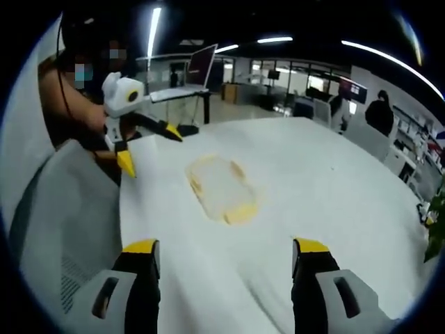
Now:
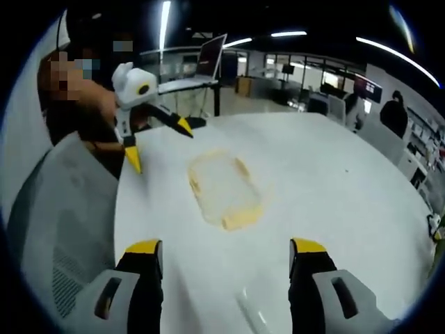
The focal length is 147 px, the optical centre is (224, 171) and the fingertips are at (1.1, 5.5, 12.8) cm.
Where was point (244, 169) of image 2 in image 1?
[239, 171]
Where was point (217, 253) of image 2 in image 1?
[223, 246]
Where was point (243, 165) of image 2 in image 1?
[239, 168]
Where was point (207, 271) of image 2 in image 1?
[215, 262]
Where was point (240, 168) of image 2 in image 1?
[235, 170]
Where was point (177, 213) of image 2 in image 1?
[181, 212]
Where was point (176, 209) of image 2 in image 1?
[180, 209]
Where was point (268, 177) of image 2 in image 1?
[261, 177]
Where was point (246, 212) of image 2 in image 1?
[244, 210]
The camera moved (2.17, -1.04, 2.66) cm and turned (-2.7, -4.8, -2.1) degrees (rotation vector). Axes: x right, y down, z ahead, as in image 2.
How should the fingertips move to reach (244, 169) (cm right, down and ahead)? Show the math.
Same point in image 1: (239, 171)
Lens distortion: small
With the camera's turn undone = (239, 171) rotated by (2.7, 4.8, 2.1) degrees = (252, 165)
Disparity in x = 252 - 244 = 8 px, too small to triangulate
Depth by eye ~ 28.8 cm
Right of the camera = (x - centre x) * depth / focal length = (244 - 224) * 28.8 / 147 = 3.9 cm
Down from the camera = (y - centre y) * depth / focal length = (169 - 171) * 28.8 / 147 = -0.4 cm
Offset = (right, down, depth) - fingertips = (3.9, -0.4, 28.8) - (1.1, 5.5, 12.8) = (2.8, -5.9, 16.0) cm
Is that point where the fingertips would close? no
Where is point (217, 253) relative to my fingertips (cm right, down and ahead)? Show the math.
Same point in image 1: (223, 246)
Lens distortion: significant, but it mostly cancels in the depth
With the camera's turn undone = (223, 246) rotated by (2.7, 4.8, 2.1) degrees = (233, 238)
Disparity in x = 233 - 217 = 16 px
Pixels from centre = 233 - 224 = 9 px
Depth = (focal length * move right - pixels from centre * move ahead) / disparity = (147 * 2.17 - 9 * 2.66) / 16 = (318.99 - 23.94) / 16 = 295.05 / 16 = 18.4 cm
Right of the camera ~ -0.9 cm
Down from the camera ~ 11.6 cm
Offset = (right, down, depth) - fingertips = (-0.9, 11.6, 18.4) - (1.1, 5.5, 12.8) = (-2.0, 6.1, 5.6) cm
Is that point where the fingertips would close? no
